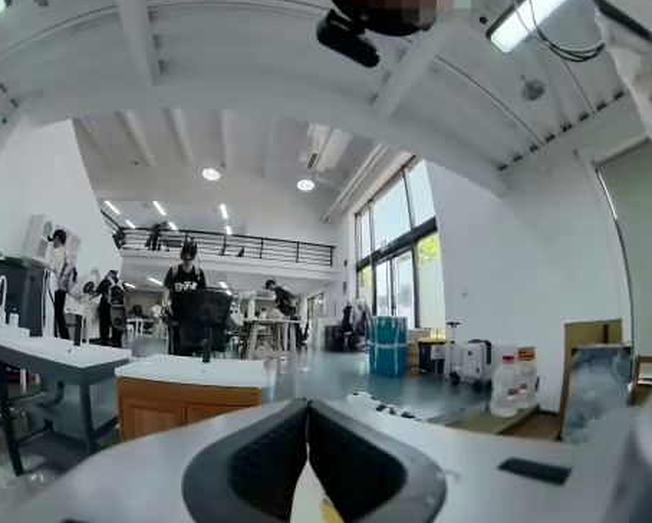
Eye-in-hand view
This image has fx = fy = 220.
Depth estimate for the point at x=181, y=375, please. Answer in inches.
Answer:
26.6 inches
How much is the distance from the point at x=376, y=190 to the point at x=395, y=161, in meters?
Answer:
1.232 meters
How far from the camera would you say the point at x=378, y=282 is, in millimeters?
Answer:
6088 millimeters
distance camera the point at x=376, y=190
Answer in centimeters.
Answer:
658.1 centimeters
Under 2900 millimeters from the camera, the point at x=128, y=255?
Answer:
No
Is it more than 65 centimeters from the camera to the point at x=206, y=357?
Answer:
Yes
